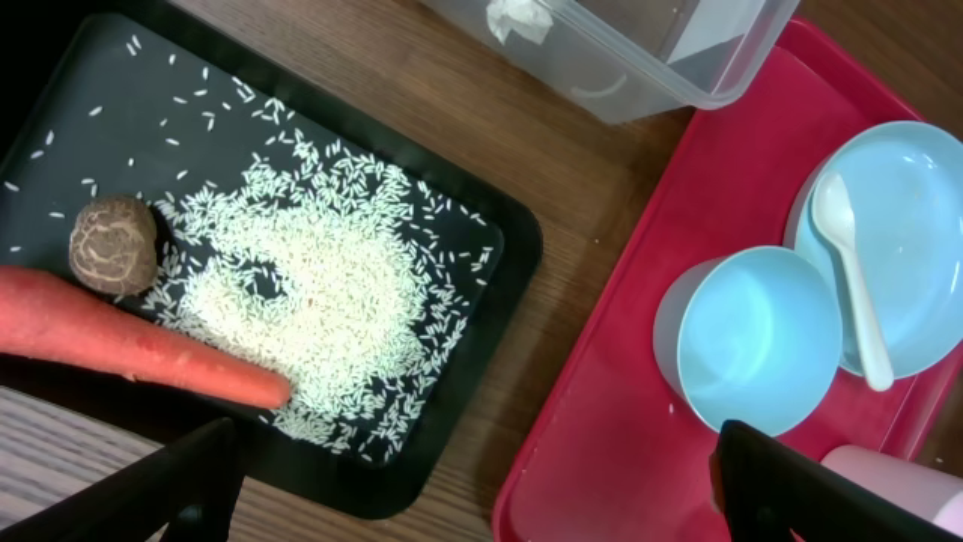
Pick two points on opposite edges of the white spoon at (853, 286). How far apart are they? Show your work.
Real size ≈ 15.6 cm
Edge pixels: (822, 176), (883, 391)
Apparent size = √((883 − 822)² + (391 − 176)²) = 223 px
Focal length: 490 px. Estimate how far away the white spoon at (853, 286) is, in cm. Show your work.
Depth = focal length × real size ÷ apparent size = 490 × 15.6 ÷ 223 = 34.3 cm
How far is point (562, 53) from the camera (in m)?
0.243
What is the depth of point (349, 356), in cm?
28.3
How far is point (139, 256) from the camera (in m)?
0.235
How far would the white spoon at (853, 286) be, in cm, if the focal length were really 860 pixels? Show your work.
Depth = focal length × real size ÷ apparent size = 860 × 15.6 ÷ 223 = 60.2 cm
